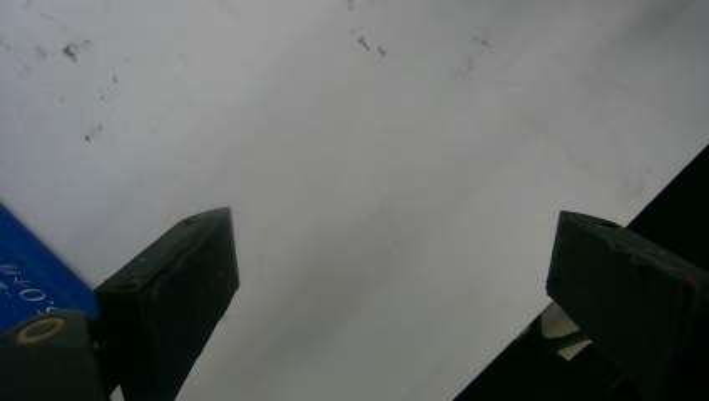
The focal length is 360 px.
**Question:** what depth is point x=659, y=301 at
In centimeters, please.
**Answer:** Looks like 6.2 cm.

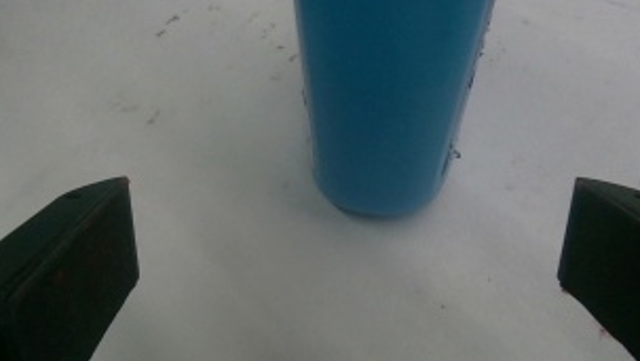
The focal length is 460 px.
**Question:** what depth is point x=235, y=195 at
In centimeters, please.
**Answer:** Looks like 23.1 cm.

